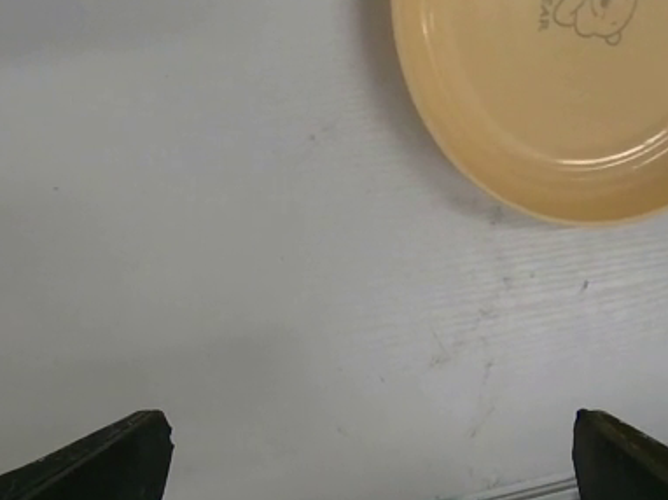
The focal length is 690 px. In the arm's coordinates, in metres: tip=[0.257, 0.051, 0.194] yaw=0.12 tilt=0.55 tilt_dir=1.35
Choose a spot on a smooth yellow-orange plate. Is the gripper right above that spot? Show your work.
Smooth yellow-orange plate: pixel (595, 65)
Where the gripper would land: (302, 243)
Gap right in the image ~ 0.135 m
Gap up in the image ~ 0.076 m
Image right, in the arm's axes = (cos(yaw), sin(yaw)) = (cos(0.12), sin(0.12)) = (0.993, 0.120)
Image up, in the arm's axes = (-sin(yaw), cos(yaw)) = (-0.120, 0.993)
Move = gap right * image right + gap up * image up = 0.135 * (0.993, 0.120) + 0.076 * (-0.120, 0.993) = (0.125, 0.092) m
Goal = tip + move = (0.257, 0.051) + (0.125, 0.092) = (0.382, 0.143) m
Distance to move = sqrt(0.125**2 + 0.092**2) = 0.155 m
Lined up (within 0.02 m)? 0.155 >= 0.02, so no
